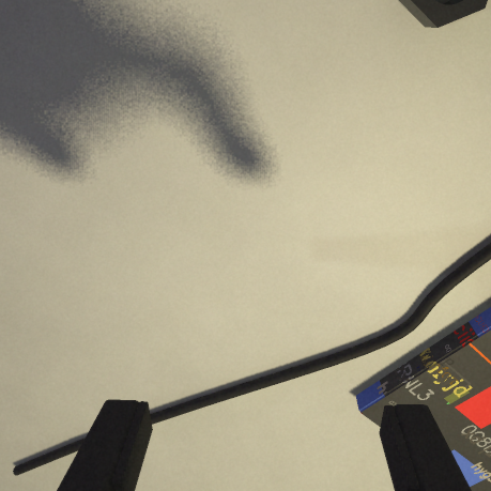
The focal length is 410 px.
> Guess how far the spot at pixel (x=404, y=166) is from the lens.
16.9 cm
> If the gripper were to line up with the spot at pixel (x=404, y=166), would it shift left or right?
right
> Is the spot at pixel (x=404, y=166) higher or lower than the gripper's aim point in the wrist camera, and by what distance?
4.0 cm up
